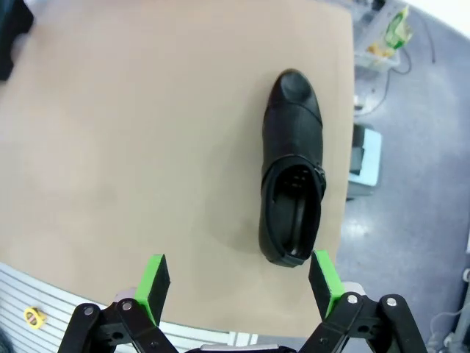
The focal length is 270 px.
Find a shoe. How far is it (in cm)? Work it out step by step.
Location: (294, 187)
Endpoints: (262, 167), (323, 169)
Size in the image = sqrt((323 - 262)^2 + (169 - 167)^2) = 61 px
Real size: about 7.4 cm
Distance from the camera = focal length * real size / size in the image = 270 * 7.4 / 61 = 32.8 cm
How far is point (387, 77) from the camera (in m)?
1.375
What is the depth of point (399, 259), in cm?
128.6
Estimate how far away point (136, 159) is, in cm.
38.4
